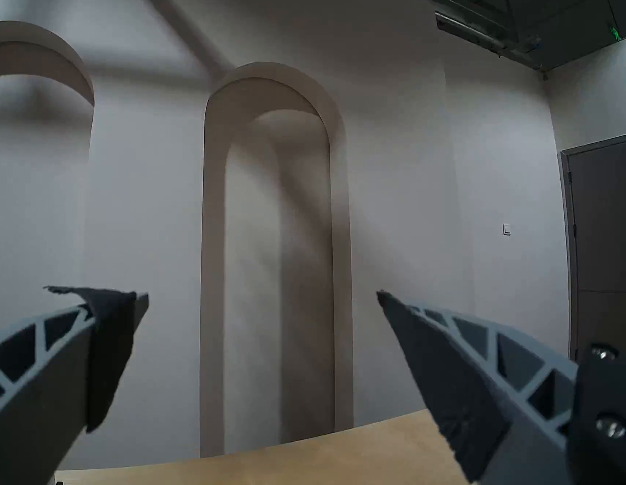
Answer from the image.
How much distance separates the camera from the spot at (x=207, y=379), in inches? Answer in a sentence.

From where the picture was taken, the spot at (x=207, y=379) is about 67.0 inches away.

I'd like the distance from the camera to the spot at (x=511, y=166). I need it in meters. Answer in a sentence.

In this image, the depth of the spot at (x=511, y=166) is roughly 2.964 meters.

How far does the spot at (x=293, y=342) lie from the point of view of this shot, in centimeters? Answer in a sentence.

The distance between the lens and the spot at (x=293, y=342) is 193.0 centimeters.

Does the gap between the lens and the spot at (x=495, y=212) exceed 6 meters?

no

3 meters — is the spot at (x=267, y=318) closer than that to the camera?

yes

